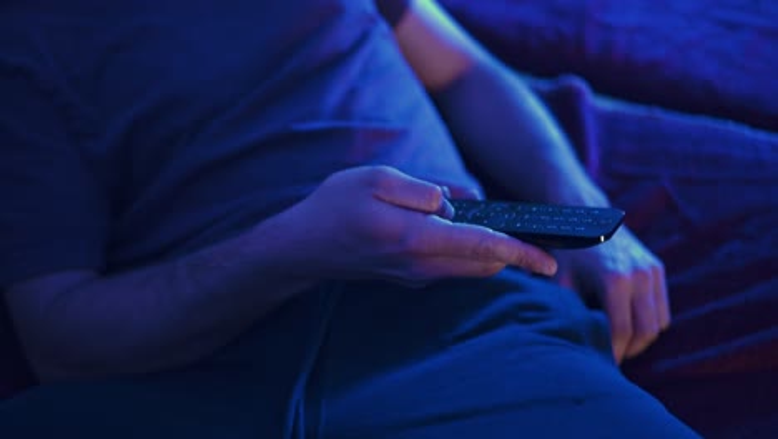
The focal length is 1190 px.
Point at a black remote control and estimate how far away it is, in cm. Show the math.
Location: (542, 221)
Edges: (454, 213), (617, 228)
Size in the image = √((617 − 454)² + (228 − 213)²) = 164 px
Physical size ≈ 10.8 cm
Distance = focal length × physical size / size in the image = 1190 × 10.8 / 164 = 78.4 cm
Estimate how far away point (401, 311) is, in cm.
82.8
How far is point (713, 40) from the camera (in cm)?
115.2
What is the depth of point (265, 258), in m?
0.802
